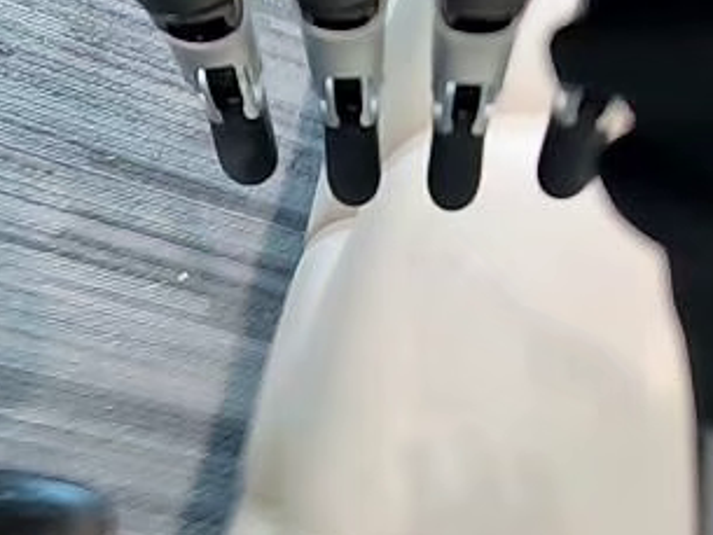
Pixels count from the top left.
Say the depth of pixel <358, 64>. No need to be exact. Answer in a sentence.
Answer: The distance from the camera to pixel <358, 64> is 16 centimeters.
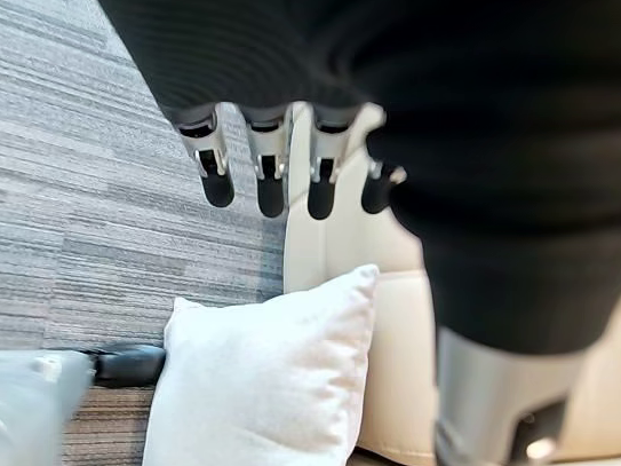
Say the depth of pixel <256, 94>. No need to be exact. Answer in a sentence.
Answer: The distance from the camera to pixel <256, 94> is 10 centimeters.
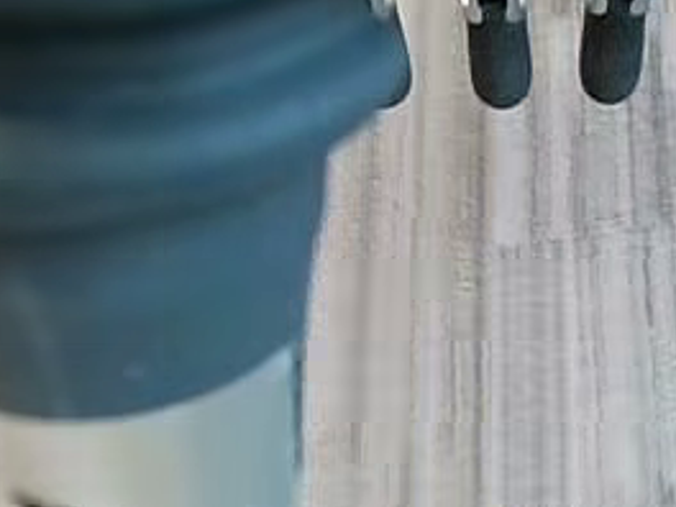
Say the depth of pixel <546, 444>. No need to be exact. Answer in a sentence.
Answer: The distance from the camera to pixel <546, 444> is 64 centimeters.
